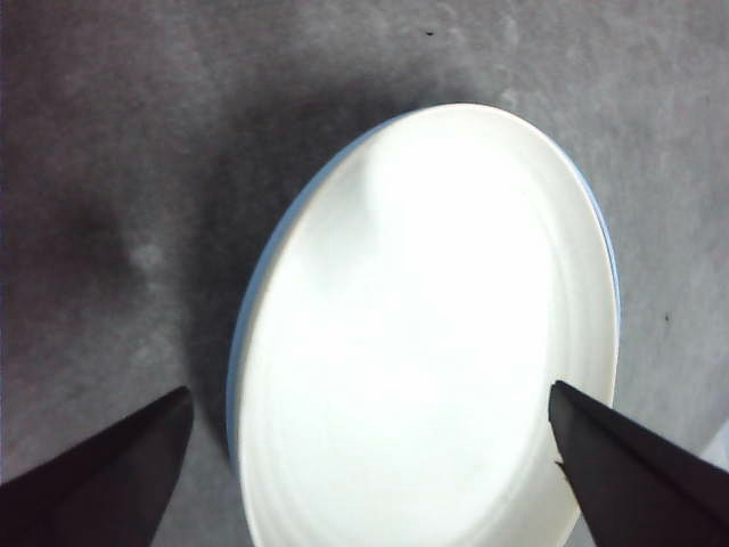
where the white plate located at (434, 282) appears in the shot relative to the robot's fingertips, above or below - above
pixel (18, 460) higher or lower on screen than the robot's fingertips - lower
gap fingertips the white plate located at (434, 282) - 10 cm
